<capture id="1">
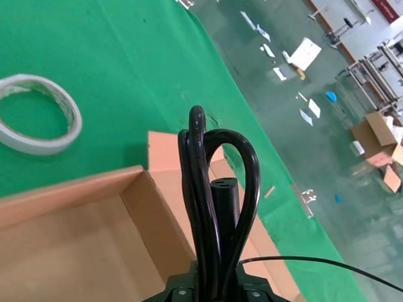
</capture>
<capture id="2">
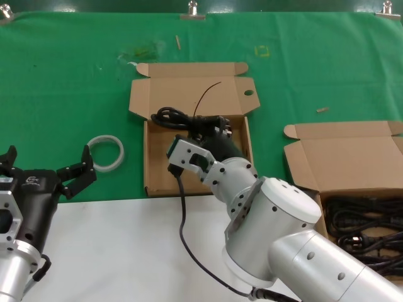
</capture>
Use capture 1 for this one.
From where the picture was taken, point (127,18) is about 55 centimeters away.
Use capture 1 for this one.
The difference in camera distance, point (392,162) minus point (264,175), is 347 centimeters.
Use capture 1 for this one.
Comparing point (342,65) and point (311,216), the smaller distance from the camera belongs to point (311,216).
